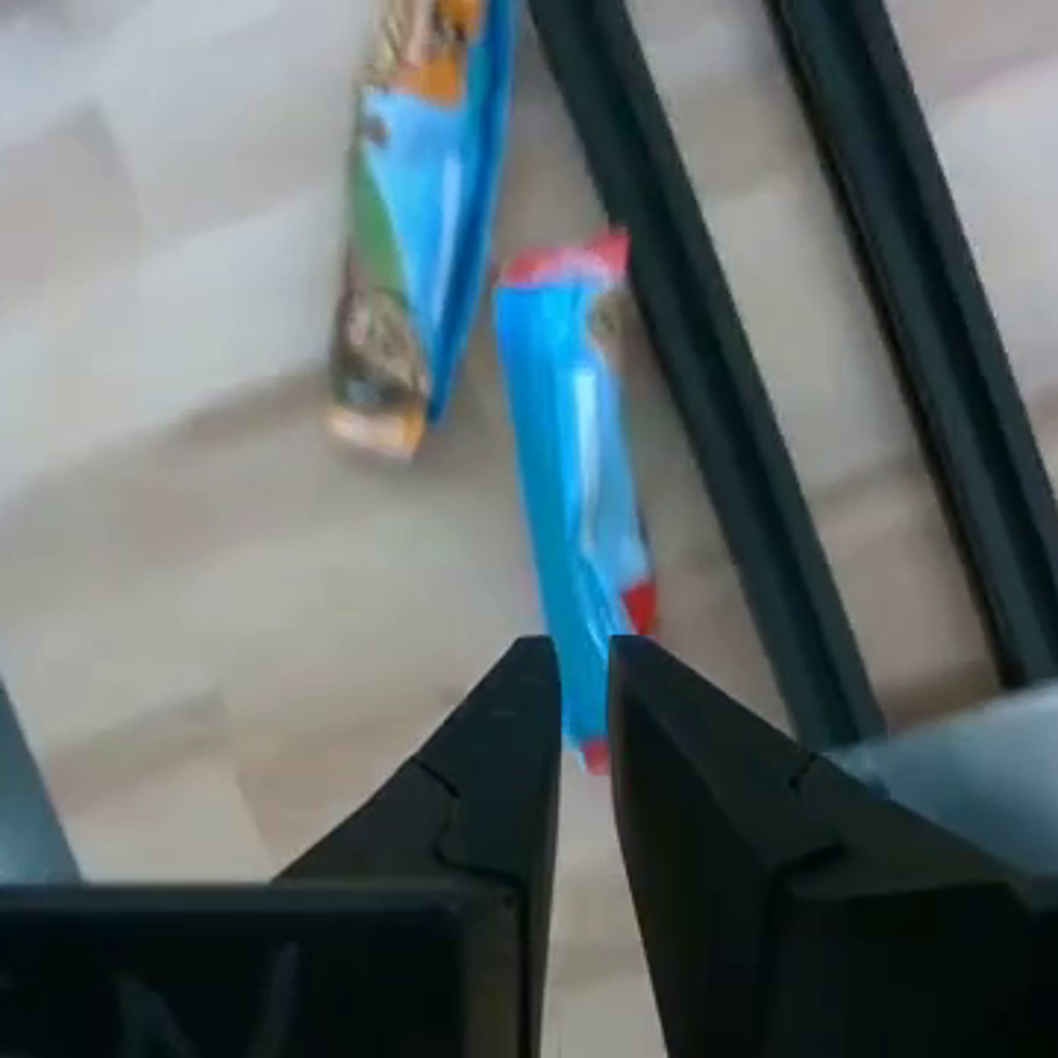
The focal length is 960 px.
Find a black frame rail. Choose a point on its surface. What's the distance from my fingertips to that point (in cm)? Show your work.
Where the fingertips would meet: pixel (603, 685), depth ~ 10.9 cm
Black frame rail: pixel (589, 42), depth ~ 22.7 cm
Forward = object depth - fingertip depth = 22.7 - 10.9 = 11.8 cm
Right of the fingertips ~ 0.8 cm
Down from the fingertips ~ -13.2 cm
Straight-line distance = sqrt(forward**2 + right**2 + down**2) = sqrt(11.8**2 + 0.8**2 + (-13.2)**2) = 17.7 cm
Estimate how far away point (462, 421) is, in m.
0.257
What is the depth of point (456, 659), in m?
0.264
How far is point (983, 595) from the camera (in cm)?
24.1
